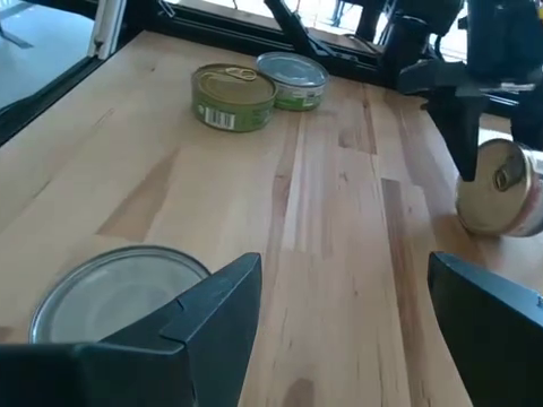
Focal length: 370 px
> I'm wondering whether the green-label tuna tin seen at (234, 91) is less wide than 7 inches.
yes
> I'm trying to tell which is farther from the camera, the green-label tuna tin seen at (234, 91) or the shiny-lidded tin seen at (508, 204).
the green-label tuna tin
